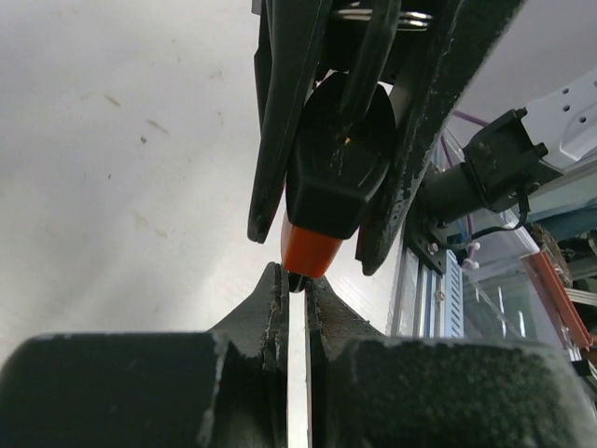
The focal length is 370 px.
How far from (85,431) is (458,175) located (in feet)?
1.480

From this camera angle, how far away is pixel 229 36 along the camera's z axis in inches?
12.74

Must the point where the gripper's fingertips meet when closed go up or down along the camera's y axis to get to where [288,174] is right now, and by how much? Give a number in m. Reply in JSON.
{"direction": "up", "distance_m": 0.031}

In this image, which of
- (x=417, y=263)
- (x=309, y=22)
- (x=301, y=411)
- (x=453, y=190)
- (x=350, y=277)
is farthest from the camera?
(x=453, y=190)

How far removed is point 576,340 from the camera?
2.347ft

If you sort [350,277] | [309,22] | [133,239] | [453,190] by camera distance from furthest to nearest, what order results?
[453,190] > [350,277] > [133,239] > [309,22]

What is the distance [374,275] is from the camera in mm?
326

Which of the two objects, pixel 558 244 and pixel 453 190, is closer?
pixel 453 190

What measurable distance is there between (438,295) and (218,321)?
0.359m

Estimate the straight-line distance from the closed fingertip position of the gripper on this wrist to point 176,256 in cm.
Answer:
8.5

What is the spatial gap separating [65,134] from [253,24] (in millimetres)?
246

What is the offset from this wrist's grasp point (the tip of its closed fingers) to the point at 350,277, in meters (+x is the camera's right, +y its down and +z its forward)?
(0.042, 0.023, 0.152)

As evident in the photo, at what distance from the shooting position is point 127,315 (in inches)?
6.71

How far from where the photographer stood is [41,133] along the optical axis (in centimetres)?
17.7

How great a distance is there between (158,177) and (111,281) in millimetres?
69

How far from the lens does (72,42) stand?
21.0 cm

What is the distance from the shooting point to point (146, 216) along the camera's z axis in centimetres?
19.8

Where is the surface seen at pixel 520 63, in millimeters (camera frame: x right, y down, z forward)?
(370, -275, 604)

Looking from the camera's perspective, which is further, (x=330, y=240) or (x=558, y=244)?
(x=558, y=244)

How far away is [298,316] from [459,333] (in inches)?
9.44

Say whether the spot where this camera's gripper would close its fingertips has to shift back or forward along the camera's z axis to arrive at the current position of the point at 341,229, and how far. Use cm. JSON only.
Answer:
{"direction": "back", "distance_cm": 6.1}

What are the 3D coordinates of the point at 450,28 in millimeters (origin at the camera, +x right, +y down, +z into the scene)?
(33, -43, 79)

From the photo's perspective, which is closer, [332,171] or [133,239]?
[332,171]

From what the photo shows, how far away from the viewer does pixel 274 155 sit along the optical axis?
0.288 ft

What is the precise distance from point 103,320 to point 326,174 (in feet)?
0.442

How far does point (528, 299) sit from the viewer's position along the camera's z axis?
63.0 cm

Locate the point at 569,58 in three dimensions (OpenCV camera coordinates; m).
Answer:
(0.433, -0.271, 0.579)
